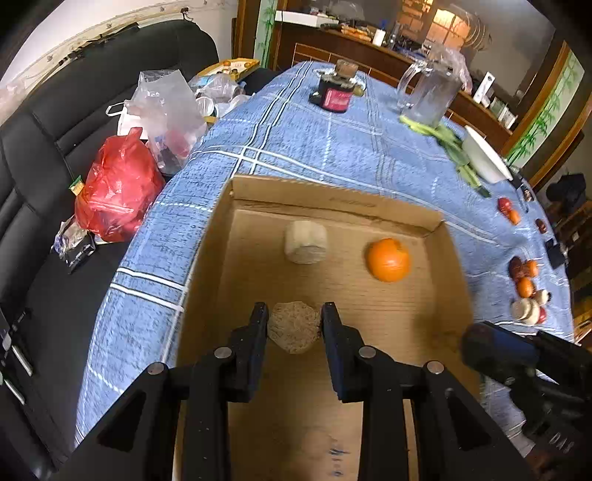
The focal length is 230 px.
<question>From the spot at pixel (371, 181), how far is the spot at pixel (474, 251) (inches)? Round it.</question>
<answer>Straight line: 7 in.</answer>
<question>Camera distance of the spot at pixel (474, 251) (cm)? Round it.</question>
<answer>It's about 23 cm away.</answer>
